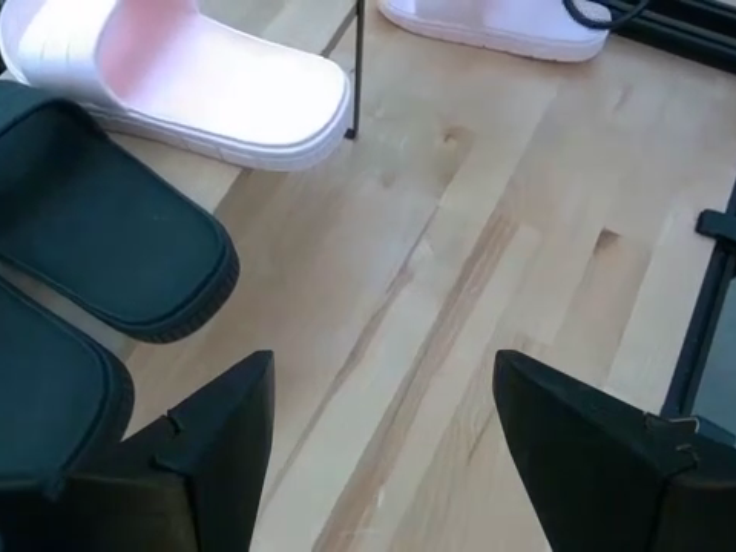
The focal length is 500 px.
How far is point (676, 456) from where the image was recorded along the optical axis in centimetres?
6.4

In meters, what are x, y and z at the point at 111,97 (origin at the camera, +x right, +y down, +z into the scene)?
(-0.117, -0.081, 0.219)

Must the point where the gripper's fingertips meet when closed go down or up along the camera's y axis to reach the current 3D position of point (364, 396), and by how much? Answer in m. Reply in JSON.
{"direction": "down", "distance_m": 0.075}

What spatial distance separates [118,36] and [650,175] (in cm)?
47.3

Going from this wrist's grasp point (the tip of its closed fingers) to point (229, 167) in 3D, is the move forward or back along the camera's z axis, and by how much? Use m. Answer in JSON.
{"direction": "forward", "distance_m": 0.122}

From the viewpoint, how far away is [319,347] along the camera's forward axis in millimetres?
406

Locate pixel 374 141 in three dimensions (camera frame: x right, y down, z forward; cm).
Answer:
(0.6, -13.4, 49.9)

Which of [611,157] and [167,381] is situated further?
[611,157]

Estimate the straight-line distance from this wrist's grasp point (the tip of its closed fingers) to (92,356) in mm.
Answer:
162

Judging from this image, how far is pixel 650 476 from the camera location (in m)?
0.062

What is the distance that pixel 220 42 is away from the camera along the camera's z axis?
23.7cm

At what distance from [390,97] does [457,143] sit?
0.292 ft

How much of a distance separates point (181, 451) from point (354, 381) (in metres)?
0.339

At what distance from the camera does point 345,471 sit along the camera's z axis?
14.40 inches

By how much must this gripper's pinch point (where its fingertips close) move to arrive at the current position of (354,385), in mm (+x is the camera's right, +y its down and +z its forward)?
(-15, 67, 284)

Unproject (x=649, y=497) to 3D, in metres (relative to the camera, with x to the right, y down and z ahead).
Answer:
(0.035, 0.028, 0.063)

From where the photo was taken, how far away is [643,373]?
407 mm

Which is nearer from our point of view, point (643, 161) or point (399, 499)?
point (399, 499)

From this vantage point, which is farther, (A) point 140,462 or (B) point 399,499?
(B) point 399,499

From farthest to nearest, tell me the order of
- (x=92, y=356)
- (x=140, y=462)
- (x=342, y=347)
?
1. (x=342, y=347)
2. (x=92, y=356)
3. (x=140, y=462)

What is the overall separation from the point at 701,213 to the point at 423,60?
12.34 inches

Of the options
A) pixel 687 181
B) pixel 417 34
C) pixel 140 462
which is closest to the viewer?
pixel 140 462

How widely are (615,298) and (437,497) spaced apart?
0.745ft

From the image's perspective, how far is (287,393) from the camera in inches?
15.29

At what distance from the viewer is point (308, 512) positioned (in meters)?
0.353

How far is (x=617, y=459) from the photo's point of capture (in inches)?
2.68

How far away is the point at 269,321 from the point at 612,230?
320 mm
